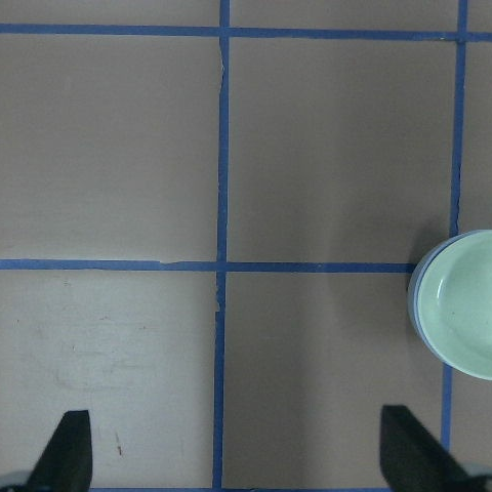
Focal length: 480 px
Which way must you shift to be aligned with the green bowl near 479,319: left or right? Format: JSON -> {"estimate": "right"}
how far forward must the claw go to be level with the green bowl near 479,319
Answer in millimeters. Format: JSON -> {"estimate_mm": 323}
